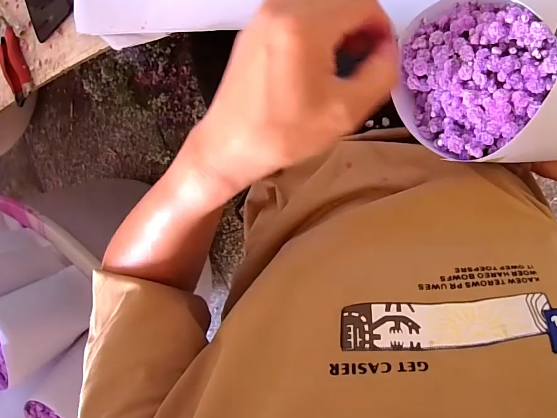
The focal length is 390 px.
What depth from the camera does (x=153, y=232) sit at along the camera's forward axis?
259 mm

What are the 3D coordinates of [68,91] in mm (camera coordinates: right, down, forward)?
(-756, -377, 1168)

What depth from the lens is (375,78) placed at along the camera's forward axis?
0.19 metres

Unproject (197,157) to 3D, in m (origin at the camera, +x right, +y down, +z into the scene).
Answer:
(-0.047, -0.028, 0.218)

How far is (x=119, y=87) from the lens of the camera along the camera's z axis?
1.03 metres

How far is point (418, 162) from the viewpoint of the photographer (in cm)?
29.4

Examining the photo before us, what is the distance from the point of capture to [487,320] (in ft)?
0.60

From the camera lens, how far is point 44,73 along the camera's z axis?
45.5cm

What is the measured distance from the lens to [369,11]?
0.19 meters

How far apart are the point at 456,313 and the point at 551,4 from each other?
0.38 m

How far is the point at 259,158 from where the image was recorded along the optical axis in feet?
0.67

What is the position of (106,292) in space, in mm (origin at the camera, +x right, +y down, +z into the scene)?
(-143, 69, 291)

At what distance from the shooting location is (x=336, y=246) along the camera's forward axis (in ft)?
0.79
